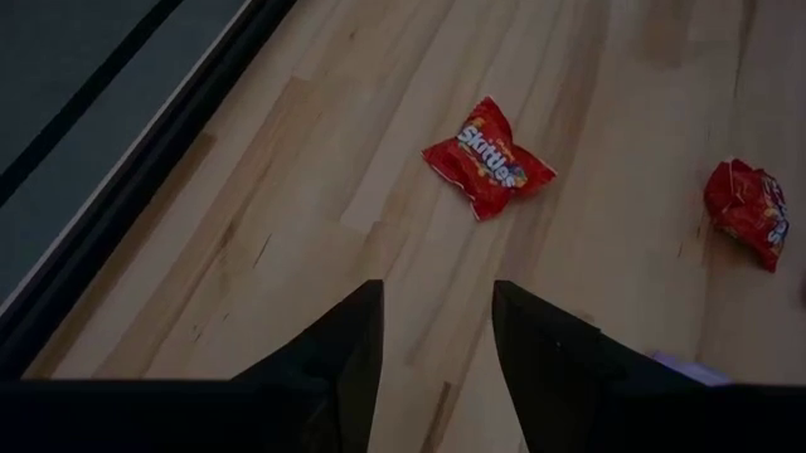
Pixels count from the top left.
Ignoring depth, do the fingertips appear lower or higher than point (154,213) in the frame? The fingertips are lower in the frame.
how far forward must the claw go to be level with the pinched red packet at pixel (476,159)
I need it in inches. About 7.9 in.
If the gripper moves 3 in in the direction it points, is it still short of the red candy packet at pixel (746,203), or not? Yes.
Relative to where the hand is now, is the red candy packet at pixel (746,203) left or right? Right, that's it.
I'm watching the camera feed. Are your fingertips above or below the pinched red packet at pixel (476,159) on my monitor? In the picture, the fingertips are below the pinched red packet at pixel (476,159).
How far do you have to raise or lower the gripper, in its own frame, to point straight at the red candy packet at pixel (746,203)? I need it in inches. Move the gripper 0.9 in down.
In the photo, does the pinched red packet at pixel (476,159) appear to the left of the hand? No.
